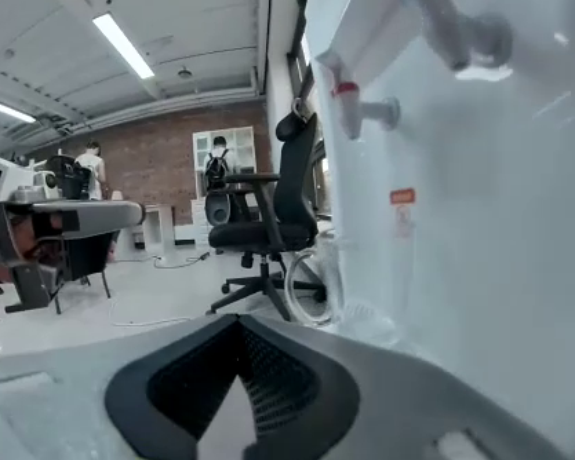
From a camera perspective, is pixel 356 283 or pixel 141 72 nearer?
pixel 356 283

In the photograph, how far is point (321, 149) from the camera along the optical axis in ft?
6.08

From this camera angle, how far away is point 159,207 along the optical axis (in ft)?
9.20

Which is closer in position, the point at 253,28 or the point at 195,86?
the point at 253,28

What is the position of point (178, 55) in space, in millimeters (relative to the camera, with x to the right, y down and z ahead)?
(-1407, -2450, 2063)

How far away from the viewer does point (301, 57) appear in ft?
6.98

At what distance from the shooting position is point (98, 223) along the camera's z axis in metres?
0.14

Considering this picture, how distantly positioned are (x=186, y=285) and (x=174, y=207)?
2325 millimetres

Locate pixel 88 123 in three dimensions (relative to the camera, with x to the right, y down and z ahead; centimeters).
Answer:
(-364.7, -201.5, 249.3)

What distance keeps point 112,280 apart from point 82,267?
6.436ft

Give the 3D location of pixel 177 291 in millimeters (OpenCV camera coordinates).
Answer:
(-795, 470, 1369)

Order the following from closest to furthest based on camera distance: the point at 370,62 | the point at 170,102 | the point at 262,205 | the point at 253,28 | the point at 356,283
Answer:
the point at 370,62 < the point at 356,283 < the point at 262,205 < the point at 253,28 < the point at 170,102

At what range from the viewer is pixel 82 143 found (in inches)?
109.22

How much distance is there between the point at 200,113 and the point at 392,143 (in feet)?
12.87

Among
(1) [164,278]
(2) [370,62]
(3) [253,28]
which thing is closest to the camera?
(2) [370,62]

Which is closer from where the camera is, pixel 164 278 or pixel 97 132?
pixel 164 278

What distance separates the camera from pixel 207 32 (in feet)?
5.92

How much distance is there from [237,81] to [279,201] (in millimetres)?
3112

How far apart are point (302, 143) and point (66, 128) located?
4.76 m

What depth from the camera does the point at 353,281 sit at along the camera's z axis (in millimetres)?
240

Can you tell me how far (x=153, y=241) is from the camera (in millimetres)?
2920

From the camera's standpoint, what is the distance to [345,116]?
0.17 m

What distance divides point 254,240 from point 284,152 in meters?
0.72
